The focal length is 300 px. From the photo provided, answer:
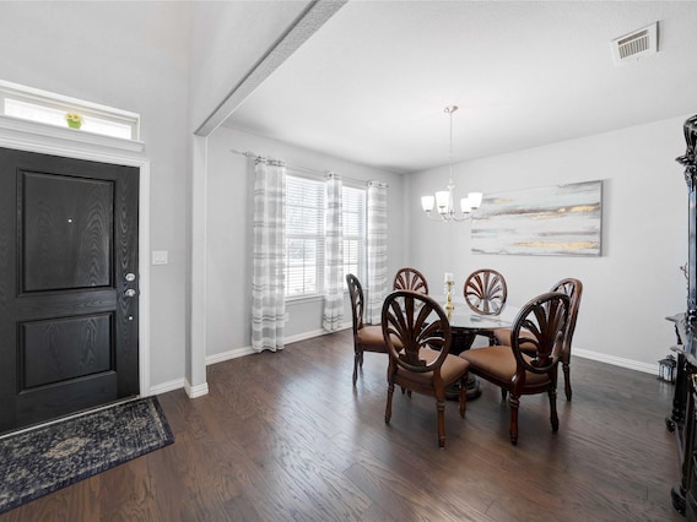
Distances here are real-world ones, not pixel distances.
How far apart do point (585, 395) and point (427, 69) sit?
10.1ft

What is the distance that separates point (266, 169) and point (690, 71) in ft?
12.2

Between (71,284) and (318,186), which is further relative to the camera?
(318,186)

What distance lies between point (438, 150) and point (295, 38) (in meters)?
3.27

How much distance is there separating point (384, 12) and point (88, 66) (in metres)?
2.21

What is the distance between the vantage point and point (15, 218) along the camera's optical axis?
187 centimetres

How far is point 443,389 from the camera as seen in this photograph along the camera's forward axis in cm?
200

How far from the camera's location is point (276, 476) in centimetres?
167

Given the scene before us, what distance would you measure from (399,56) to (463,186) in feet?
9.83

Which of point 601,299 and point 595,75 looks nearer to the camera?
point 595,75

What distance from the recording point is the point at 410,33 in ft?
6.28

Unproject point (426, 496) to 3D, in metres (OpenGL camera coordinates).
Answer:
(0.40, -1.23, -1.57)

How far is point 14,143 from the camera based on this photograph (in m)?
1.84

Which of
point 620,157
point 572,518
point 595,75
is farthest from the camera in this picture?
point 620,157

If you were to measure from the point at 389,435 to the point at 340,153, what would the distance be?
357 cm

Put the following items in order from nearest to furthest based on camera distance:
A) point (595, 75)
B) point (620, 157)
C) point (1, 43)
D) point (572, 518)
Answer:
point (572, 518)
point (1, 43)
point (595, 75)
point (620, 157)

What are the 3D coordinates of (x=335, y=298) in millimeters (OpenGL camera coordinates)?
(-205, -545, -4324)

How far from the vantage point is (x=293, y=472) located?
170cm

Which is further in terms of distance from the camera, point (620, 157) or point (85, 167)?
point (620, 157)

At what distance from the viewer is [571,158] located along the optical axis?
3783 millimetres

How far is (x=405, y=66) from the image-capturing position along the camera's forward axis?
2.25 metres

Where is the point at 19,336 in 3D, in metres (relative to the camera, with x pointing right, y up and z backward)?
(-2.27, -0.52, -1.91)

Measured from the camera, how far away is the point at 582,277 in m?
3.74
